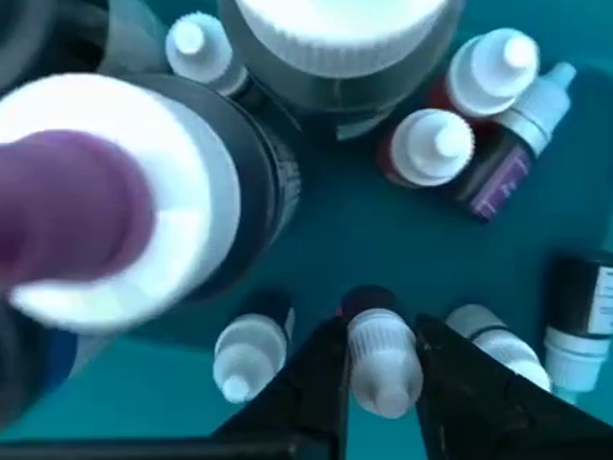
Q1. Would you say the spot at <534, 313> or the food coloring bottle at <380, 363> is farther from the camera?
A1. the spot at <534, 313>

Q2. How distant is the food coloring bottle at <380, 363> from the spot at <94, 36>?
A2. approximately 7.8 centimetres

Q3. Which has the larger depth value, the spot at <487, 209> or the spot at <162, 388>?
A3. the spot at <162, 388>

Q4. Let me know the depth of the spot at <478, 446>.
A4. approximately 6.2 centimetres

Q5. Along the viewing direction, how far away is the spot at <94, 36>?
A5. approximately 8.8 centimetres

